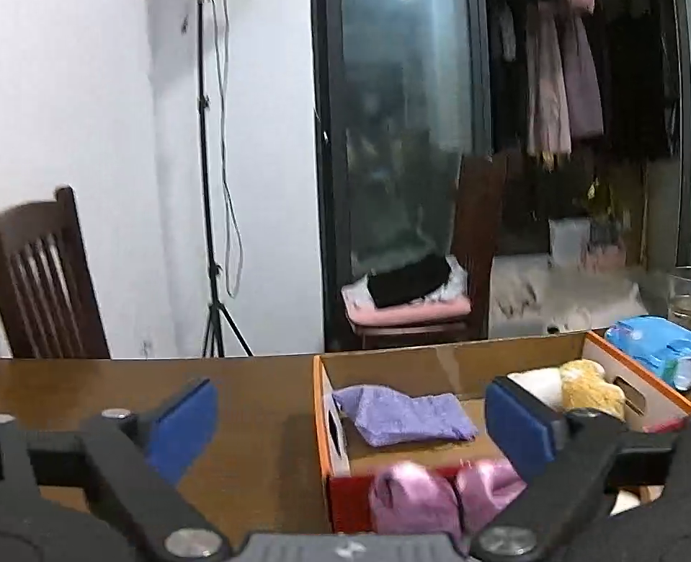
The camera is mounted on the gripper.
- farther from viewpoint the spot at pixel (621,333) vs the spot at pixel (407,32): the spot at pixel (407,32)
- nearer of the spot at pixel (653,267) and the spot at pixel (652,396): the spot at pixel (652,396)
- farther target (the spot at pixel (91,253), the spot at pixel (3,213)): the spot at pixel (91,253)
- spatial distance the spot at pixel (91,253) to the spot at pixel (68,251): 9.1 inches
- viewer distance to the spot at pixel (68,251): 41.6 inches
- direct distance the spot at pixel (653,267)–the spot at pixel (3,213): 147.8 inches
